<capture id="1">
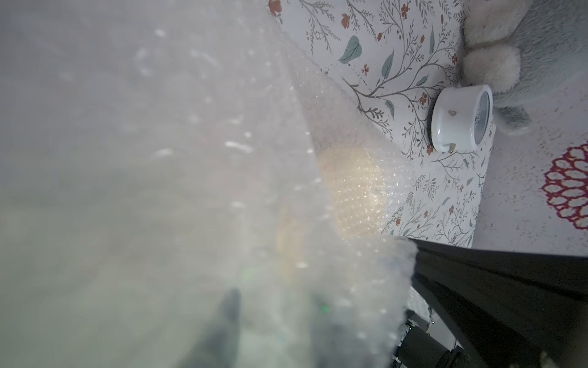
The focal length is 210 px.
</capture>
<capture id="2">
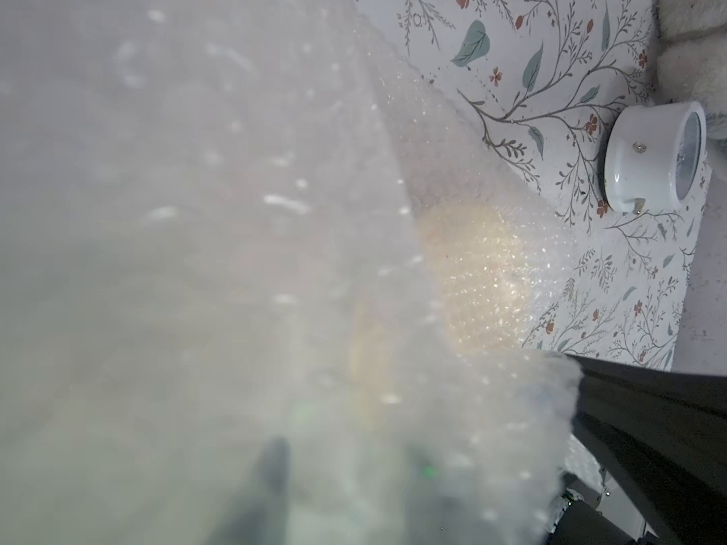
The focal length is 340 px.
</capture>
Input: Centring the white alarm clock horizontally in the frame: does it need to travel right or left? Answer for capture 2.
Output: Left.
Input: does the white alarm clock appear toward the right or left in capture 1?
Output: Right.
